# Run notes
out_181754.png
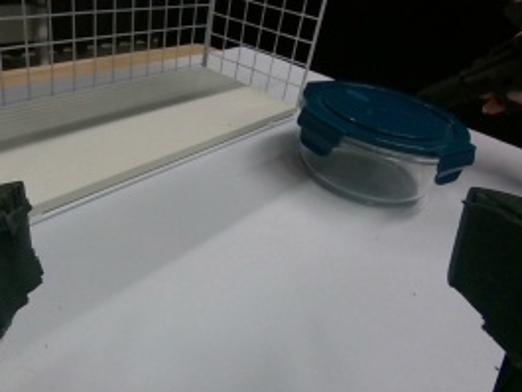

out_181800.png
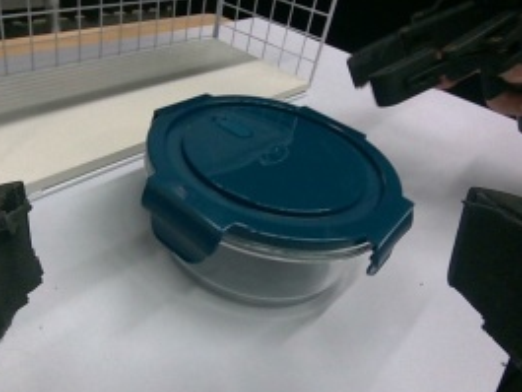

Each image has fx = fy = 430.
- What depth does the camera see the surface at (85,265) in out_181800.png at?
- 9.4 in
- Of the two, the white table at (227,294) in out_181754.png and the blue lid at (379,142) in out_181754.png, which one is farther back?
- The blue lid
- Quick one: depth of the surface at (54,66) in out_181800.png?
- 17.1 in
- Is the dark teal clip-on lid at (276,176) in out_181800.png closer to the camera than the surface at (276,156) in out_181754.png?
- Yes
